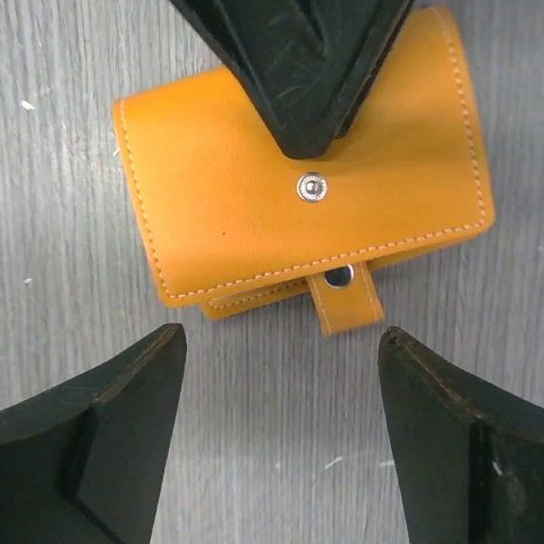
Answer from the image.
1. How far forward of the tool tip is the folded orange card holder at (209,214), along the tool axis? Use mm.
25 mm.
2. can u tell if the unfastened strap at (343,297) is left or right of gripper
Right.
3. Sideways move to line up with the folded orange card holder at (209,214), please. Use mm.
Left 20 mm.
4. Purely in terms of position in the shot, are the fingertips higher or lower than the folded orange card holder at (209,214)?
Lower.
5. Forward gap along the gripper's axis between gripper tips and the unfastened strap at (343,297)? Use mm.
13 mm.
